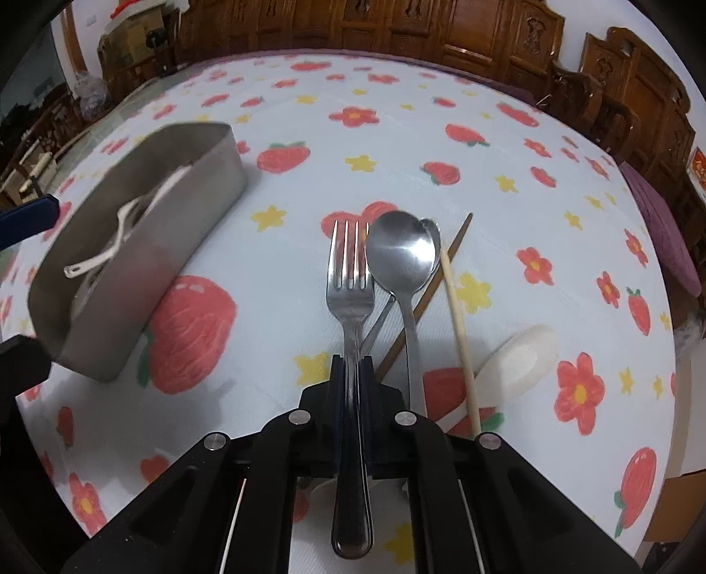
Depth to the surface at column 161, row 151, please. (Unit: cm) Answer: Around 19.0cm.
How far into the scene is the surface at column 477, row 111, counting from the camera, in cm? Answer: Around 28.6cm.
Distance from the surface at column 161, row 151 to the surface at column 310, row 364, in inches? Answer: Around 9.9in.
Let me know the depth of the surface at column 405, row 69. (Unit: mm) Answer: Around 365mm.
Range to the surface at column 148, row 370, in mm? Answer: Around 132mm.
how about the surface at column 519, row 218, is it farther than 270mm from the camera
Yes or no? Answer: No.
